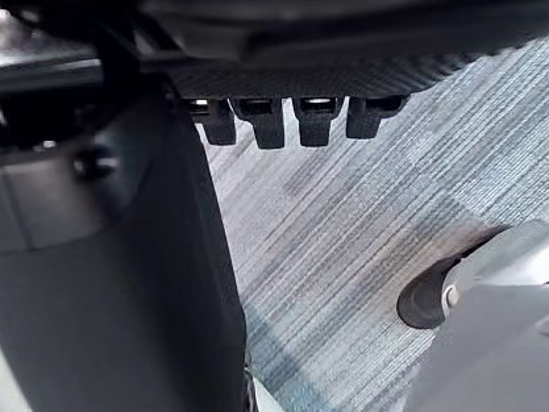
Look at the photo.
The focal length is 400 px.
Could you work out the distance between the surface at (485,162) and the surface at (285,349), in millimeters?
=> 380
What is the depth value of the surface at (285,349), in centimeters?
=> 58
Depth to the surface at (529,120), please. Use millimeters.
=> 506
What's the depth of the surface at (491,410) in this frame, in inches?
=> 5
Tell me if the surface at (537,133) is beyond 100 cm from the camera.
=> no
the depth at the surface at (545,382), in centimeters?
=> 16
